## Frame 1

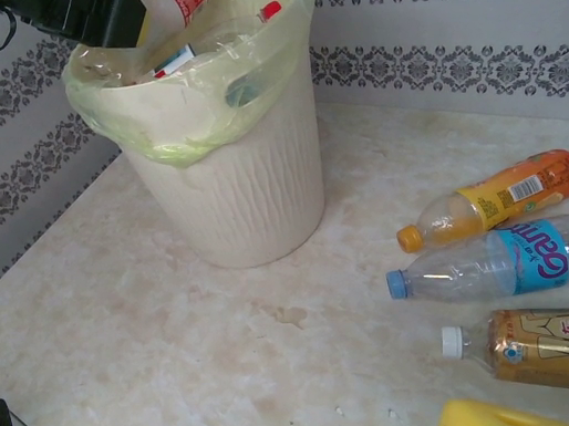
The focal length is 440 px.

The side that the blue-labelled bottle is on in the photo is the right.
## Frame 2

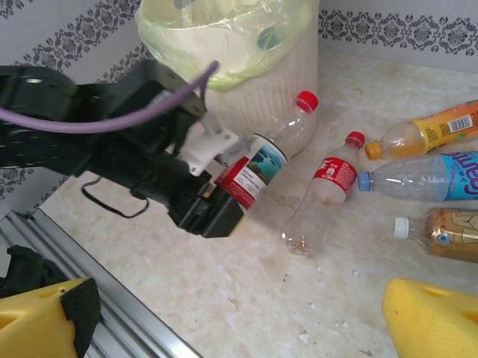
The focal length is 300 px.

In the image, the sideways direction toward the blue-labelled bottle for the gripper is right.
